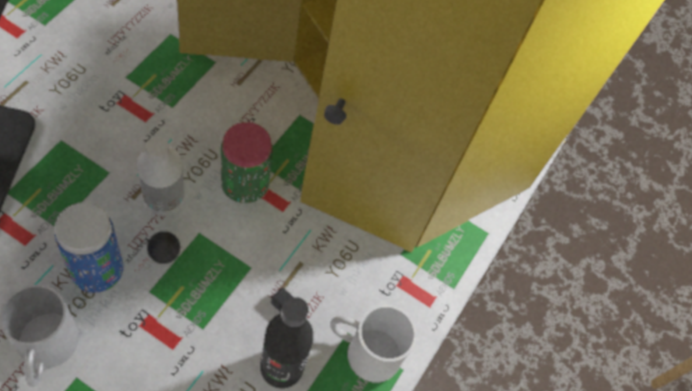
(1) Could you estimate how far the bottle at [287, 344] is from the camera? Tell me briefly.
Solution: The depth is 95.6 centimetres.
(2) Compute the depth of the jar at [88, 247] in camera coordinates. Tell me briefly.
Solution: It's roughly 100.0 centimetres from the lens.
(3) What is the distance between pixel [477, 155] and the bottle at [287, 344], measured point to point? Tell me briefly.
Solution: Around 32.6 centimetres.
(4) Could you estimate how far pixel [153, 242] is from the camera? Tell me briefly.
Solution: It's about 112.3 centimetres away.
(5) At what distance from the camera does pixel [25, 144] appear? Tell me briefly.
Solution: That's 120.3 centimetres.
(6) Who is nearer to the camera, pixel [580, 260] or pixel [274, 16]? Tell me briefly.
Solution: Pixel [274, 16] is in front.
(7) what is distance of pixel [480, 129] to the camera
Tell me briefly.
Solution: I'd estimate 93.3 centimetres.
